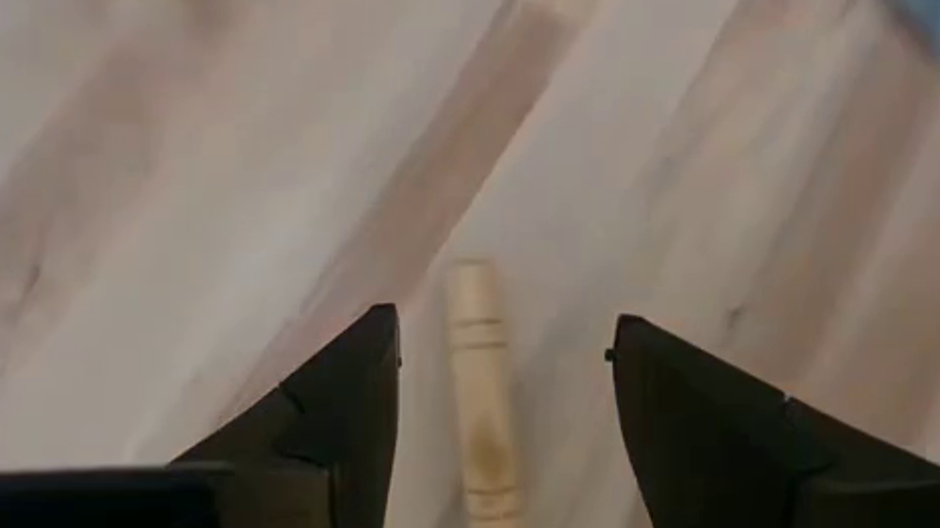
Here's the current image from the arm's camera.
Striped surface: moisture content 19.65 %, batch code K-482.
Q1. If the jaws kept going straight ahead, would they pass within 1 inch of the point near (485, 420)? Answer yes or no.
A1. No.

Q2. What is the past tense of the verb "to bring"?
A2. brought

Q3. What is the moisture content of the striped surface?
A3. 19.65 %

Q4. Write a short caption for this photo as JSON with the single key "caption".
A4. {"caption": "A pale tan rod with dark rings on a striped wooden surface between two black gripper fingers"}

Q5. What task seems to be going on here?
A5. getting ready to pick something up

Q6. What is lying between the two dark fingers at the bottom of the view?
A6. a pale tan rod with dark rings

